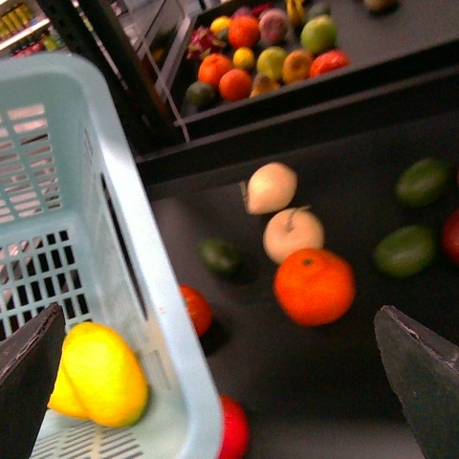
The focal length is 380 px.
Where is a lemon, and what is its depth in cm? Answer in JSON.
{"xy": [97, 373], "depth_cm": 28.2}
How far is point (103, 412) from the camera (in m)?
0.275
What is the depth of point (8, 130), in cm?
26.9
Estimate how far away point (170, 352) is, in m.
0.211
